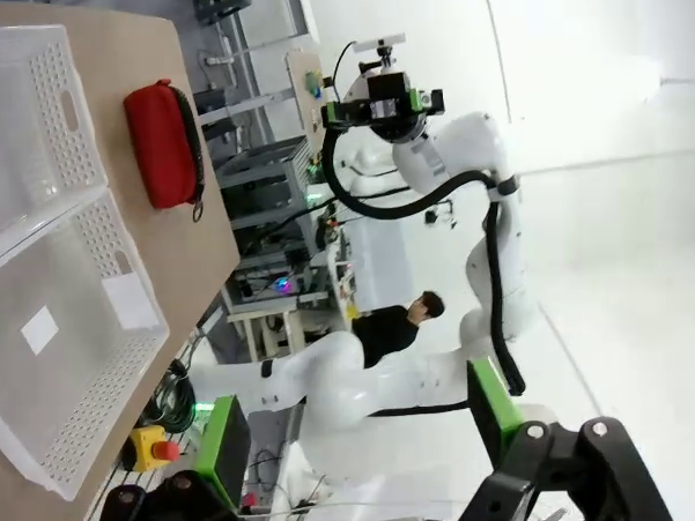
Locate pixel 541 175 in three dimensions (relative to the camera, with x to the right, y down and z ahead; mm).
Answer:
(2022, -893, 3997)

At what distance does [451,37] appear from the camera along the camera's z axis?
3480mm

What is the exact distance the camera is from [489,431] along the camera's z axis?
0.370ft

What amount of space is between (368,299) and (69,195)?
7.818 ft

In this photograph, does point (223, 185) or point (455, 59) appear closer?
point (223, 185)

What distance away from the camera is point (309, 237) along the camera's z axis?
8.332ft

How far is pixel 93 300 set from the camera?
1.555ft

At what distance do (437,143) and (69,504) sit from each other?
0.741 meters

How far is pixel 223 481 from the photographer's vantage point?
0.342ft

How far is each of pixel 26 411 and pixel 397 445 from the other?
300.8 centimetres

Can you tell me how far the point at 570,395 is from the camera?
9.401ft

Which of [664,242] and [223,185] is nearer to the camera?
[223,185]

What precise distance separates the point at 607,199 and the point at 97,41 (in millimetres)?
4762

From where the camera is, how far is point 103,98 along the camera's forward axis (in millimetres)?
536

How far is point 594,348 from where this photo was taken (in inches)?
125.00

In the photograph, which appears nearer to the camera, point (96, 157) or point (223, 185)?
point (96, 157)

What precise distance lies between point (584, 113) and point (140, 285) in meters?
4.403

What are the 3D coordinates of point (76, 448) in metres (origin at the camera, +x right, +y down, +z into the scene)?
(-0.278, 0.193, 0.337)

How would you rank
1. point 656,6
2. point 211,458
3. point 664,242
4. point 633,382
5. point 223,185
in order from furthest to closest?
point 664,242, point 656,6, point 633,382, point 223,185, point 211,458

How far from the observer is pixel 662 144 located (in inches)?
141.00

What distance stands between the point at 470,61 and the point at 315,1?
1575 mm

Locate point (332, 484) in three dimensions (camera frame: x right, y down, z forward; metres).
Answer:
(-0.045, 0.689, 1.166)

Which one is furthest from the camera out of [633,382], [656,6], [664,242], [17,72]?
[664,242]
